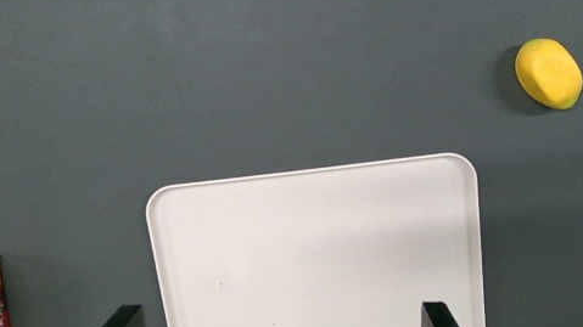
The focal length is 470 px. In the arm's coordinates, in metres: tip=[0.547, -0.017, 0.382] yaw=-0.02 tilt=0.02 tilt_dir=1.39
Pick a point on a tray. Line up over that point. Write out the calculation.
Tray: pixel (312, 259)
Spot straight below the gripper: (301, 151)
Error right in the image ≈ 0.011 m
Error up in the image ≈ -0.129 m
Image right, in the arm's axes = (cos(yaw), sin(yaw)) = (cos(-0.02), sin(-0.02)) = (1.000, -0.020)
Image up, in the arm's axes = (-sin(yaw), cos(yaw)) = (0.020, 1.000)
Move = error right * image right + error up * image up = 0.011 * (1.000, -0.020) + (-0.129) * (0.020, 1.000) = (0.008, -0.129) m
New position = tip + move = (0.547, -0.017) + (0.008, -0.129) = (0.555, -0.146) m
Distance to move = sqrt(0.008^2 + (-0.129)^2) = 0.129 m
Already lined up (within 0.02 m)? 0.129 >= 0.02, so no
